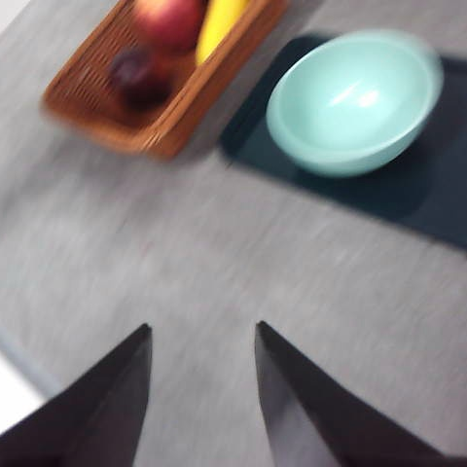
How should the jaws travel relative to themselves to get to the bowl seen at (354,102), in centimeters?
right: 13.5, up: 3.8, forward: 30.0
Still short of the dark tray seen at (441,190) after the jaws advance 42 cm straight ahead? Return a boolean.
False
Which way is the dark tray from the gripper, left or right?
right
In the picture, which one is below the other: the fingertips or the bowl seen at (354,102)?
The fingertips
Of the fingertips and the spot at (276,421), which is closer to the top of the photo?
The fingertips
